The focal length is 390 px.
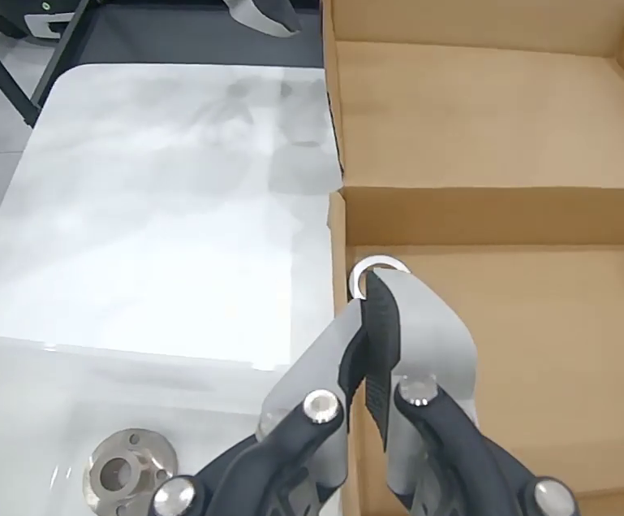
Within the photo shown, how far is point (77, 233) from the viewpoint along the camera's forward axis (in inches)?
13.88

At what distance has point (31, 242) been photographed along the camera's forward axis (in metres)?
0.350

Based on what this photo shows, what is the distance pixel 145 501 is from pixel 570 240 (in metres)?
0.371

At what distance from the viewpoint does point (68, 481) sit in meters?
0.261

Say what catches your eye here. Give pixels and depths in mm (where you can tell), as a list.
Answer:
- white ring (356, 276)
- white tabletop (142, 215): 358 mm
- flanged metal hub (129, 472): 253 mm
- open cardboard box (563, 353): 267 mm

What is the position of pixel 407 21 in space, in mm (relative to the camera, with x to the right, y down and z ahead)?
(91, -231, 378)

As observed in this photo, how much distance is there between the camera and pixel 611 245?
30.8 cm

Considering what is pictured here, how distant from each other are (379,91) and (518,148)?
0.419ft

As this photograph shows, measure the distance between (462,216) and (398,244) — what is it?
0.059m

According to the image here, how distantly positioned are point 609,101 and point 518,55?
0.101m

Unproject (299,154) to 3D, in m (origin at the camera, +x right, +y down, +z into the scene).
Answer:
(-0.014, -0.093, 0.382)

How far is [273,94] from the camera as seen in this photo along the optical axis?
42.4 cm

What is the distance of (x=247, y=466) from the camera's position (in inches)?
2.88

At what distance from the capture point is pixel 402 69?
354 millimetres

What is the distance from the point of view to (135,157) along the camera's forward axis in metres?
0.390

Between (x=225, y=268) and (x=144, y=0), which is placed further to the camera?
(x=144, y=0)

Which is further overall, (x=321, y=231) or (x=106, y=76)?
(x=106, y=76)

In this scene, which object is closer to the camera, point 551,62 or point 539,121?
point 539,121
